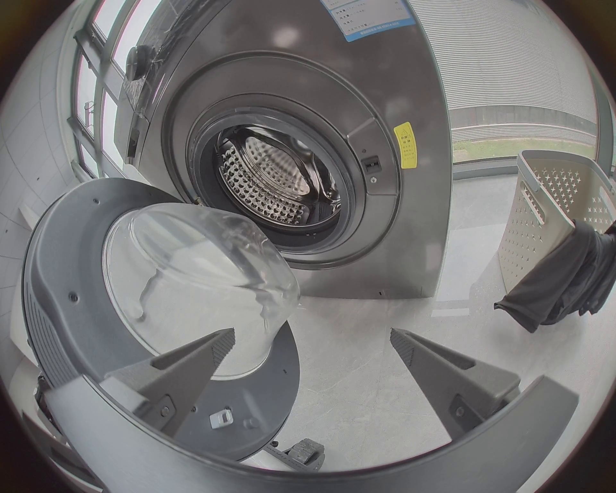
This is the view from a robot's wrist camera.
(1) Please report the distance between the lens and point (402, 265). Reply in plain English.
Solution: Roughly 33.1 centimeters.
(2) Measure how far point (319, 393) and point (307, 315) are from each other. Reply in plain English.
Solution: Just about 28.6 centimeters.
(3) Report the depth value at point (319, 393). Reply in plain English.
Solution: Roughly 42.1 centimeters from the viewpoint.
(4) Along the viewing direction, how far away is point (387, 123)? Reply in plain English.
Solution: Maybe 14.0 centimeters.
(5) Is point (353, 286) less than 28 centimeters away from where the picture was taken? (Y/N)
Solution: N
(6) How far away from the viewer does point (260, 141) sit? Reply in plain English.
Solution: Roughly 48.7 centimeters from the viewpoint.
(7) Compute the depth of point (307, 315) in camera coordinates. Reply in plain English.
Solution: The depth is 62.7 centimeters.
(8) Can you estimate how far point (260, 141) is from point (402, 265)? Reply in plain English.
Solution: They're about 55.3 centimeters apart.
